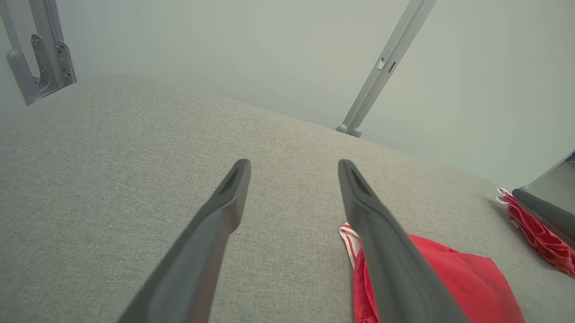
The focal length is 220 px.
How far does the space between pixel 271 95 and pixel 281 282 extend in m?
0.55

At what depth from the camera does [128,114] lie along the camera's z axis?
1.013 feet

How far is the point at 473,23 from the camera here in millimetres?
529

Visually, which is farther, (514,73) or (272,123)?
(514,73)

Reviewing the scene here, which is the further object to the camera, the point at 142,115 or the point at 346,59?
the point at 346,59

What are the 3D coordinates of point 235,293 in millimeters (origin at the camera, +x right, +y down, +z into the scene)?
(-46, 121, 191)

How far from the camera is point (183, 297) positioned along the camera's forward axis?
0.06 m

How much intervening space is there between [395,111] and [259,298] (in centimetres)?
67.6

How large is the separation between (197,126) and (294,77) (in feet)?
1.23

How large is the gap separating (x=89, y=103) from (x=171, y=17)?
0.36m

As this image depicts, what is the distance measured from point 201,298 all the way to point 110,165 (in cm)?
25.1

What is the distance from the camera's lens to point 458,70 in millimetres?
607

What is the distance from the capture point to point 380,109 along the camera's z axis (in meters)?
0.69

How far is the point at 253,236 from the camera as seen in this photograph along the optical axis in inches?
9.15

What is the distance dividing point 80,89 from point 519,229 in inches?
32.18

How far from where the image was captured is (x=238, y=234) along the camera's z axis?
0.23m

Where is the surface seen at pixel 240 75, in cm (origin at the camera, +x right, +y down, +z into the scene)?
(-13.4, -23.1, 62.3)

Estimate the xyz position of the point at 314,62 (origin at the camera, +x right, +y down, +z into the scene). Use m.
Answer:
(0.073, -0.258, 0.595)

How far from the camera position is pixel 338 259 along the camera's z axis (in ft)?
0.80

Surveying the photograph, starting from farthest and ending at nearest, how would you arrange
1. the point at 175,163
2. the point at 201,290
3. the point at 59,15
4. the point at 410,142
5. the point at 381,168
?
1. the point at 410,142
2. the point at 59,15
3. the point at 381,168
4. the point at 175,163
5. the point at 201,290

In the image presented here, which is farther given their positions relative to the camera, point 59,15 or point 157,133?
point 59,15

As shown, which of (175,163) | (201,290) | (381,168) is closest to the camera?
(201,290)

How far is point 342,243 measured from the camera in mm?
260
